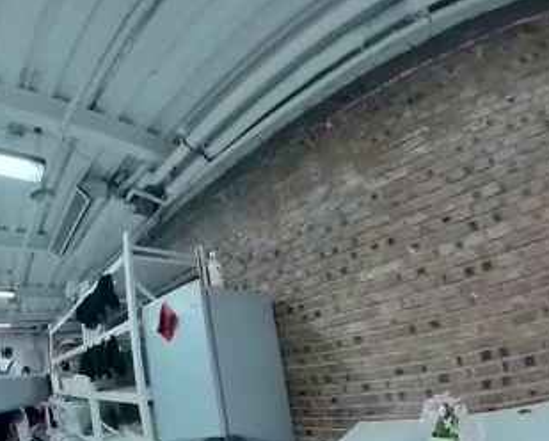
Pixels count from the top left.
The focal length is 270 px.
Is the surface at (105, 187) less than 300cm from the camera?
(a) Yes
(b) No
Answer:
a
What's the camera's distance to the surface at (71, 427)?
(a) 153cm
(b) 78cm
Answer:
a
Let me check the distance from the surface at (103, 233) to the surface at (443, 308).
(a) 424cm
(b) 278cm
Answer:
b
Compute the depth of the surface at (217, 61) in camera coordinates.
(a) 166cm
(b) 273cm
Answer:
a
